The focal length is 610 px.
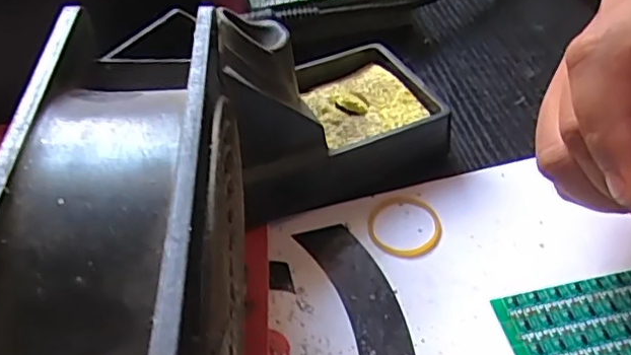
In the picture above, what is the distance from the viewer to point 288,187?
258mm

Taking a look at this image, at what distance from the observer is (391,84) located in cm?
29.6

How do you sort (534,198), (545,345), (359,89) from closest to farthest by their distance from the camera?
(545,345) < (534,198) < (359,89)

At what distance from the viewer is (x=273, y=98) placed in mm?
238

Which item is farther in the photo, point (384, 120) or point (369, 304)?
point (384, 120)

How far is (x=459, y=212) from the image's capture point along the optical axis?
0.866 feet

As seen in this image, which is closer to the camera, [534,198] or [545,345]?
[545,345]

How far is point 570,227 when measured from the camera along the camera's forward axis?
0.830ft

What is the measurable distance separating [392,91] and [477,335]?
12.4 centimetres

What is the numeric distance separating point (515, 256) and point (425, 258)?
37 mm

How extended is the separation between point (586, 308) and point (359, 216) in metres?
0.10

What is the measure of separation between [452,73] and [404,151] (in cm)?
7.4

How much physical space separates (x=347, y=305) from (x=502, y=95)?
0.15 m

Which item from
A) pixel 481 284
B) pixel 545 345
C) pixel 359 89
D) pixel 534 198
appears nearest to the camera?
pixel 545 345

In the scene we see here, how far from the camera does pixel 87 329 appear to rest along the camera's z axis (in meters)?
0.11

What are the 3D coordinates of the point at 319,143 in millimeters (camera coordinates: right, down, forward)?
(2, -14, 258)

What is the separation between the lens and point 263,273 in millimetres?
247

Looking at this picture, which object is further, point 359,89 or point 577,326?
point 359,89

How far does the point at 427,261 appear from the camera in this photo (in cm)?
24.8

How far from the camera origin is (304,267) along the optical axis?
0.25 metres

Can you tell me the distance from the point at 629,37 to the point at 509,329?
11.0cm

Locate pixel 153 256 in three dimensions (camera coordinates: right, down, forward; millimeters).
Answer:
(-29, 14, 109)

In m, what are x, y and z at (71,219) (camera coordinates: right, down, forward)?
(-0.045, 0.008, 0.112)
